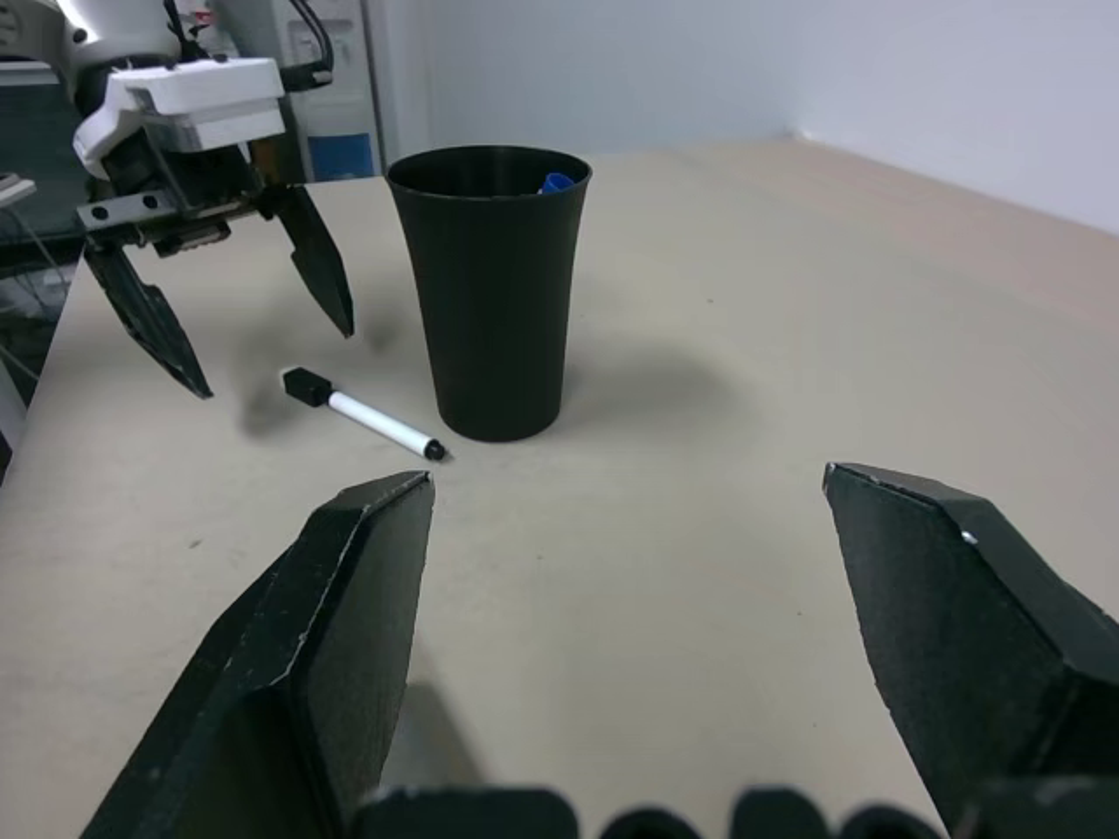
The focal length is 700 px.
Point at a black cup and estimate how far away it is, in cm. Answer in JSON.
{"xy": [467, 275], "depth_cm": 24.6}
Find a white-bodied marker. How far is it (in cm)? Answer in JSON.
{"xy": [305, 385], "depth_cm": 31.3}
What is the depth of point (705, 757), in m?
0.18
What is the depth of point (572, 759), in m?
0.18
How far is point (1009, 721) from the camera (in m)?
0.07
